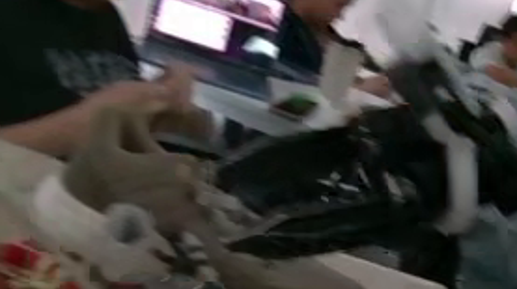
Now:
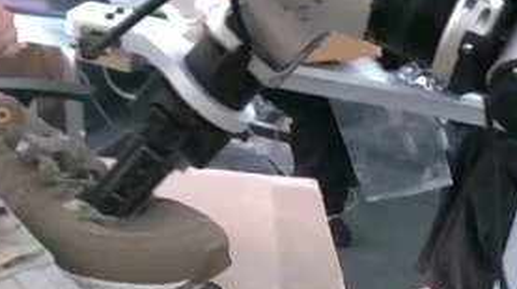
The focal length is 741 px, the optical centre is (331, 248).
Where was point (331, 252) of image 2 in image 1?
out of view
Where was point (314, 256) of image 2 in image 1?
out of view
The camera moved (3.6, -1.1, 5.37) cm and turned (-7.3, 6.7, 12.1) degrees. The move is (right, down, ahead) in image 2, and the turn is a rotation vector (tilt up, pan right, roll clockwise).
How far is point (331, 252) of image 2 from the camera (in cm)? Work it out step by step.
Match in image 1: out of view, so can't triangulate
Depth ≈ 57.2 cm
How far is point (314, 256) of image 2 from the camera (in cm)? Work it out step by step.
Match in image 1: out of view, so can't triangulate
Depth ≈ 56.2 cm
